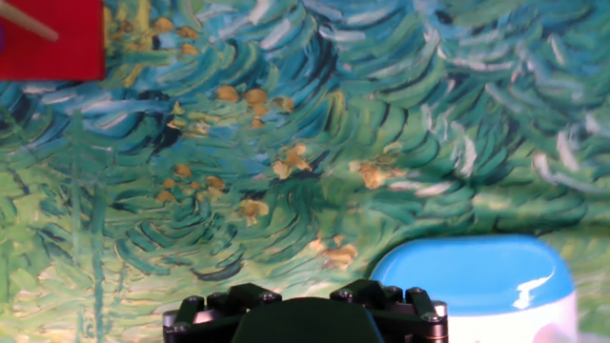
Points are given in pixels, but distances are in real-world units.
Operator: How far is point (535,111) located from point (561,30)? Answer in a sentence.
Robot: Point (535,111) and point (561,30) sit about 6.6 centimeters from each other.
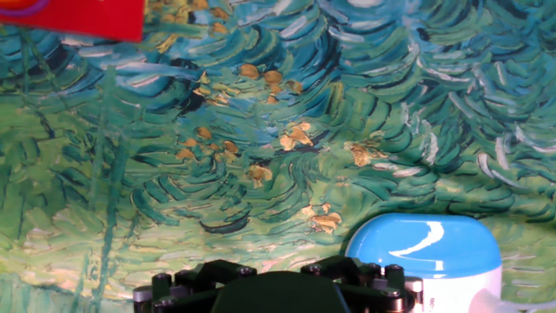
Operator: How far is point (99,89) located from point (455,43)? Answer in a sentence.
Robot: Point (99,89) and point (455,43) sit about 32.7 centimeters from each other.
